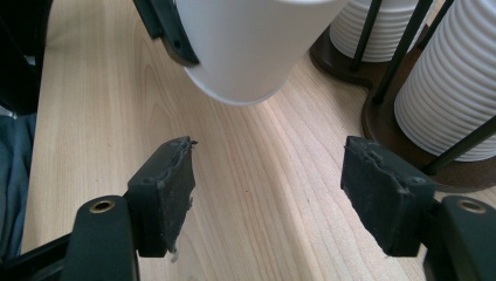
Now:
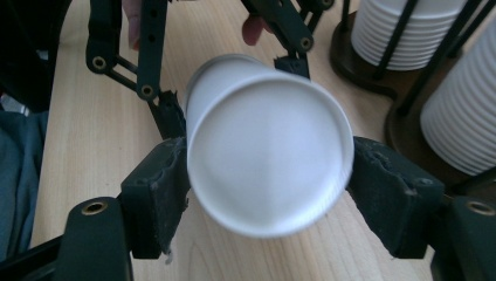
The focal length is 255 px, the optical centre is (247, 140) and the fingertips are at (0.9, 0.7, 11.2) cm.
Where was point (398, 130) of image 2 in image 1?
[373, 118]
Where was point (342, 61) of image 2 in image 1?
[321, 55]
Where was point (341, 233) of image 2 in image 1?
[321, 216]
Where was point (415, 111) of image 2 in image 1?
[389, 100]
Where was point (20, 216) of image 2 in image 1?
[11, 213]
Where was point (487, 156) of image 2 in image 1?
[449, 136]
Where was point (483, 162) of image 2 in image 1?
[446, 142]
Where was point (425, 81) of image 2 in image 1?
[394, 71]
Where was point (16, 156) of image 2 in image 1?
[6, 156]
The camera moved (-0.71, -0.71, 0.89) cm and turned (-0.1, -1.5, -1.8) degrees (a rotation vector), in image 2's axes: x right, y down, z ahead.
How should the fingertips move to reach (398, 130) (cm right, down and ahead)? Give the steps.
Match in image 1: (373, 118)
Lens distortion: small
Without the rotation = (373, 118) rotated by (0.1, 1.5, 1.8) degrees = (382, 121)
Shift in x = 382 - 398 = -16 px
Pixels from centre = 382 - 247 = 135 px
Depth = (focal length · move right - pixels from centre · move ahead) / shift = (255 · (-0.71) - 135 · 0.89) / (-16) = (-181.05 - 120.15) / (-16) = -301.2 / (-16) = 18.8 cm
Right of the camera = (x - centre x) · depth / focal length = (398 - 247) · 18.8 / 255 = 11.1 cm
Down from the camera = (y - centre y) · depth / focal length = (130 - 140) · 18.8 / 255 = -0.7 cm
From the fingertips = (right, down, depth) - fingertips = (11.1, -0.7, 18.8) - (0.9, 0.7, 11.2) = (10.2, -1.4, 7.6) cm
Is that point where the fingertips would close? no
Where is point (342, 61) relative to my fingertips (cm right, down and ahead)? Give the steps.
Match in image 1: (321, 55)
Lens distortion: small
Without the rotation = (321, 55) rotated by (0.1, 1.5, 1.8) degrees = (331, 56)
Shift in x = 331 - 342 = -11 px
Pixels from centre = 331 - 247 = 84 px
Depth = (focal length · move right - pixels from centre · move ahead) / shift = (255 · (-0.71) - 84 · 0.89) / (-11) = (-181.05 - 74.76) / (-11) = -255.81 / (-11) = 23.3 cm
Right of the camera = (x - centre x) · depth / focal length = (342 - 247) · 23.3 / 255 = 8.7 cm
Down from the camera = (y - centre y) · depth / focal length = (61 - 140) · 23.3 / 255 = -7.2 cm
From the fingertips = (right, down, depth) - fingertips = (8.7, -7.2, 23.3) - (0.9, 0.7, 11.2) = (7.8, -7.9, 12.1) cm
Is that point where the fingertips would close? no
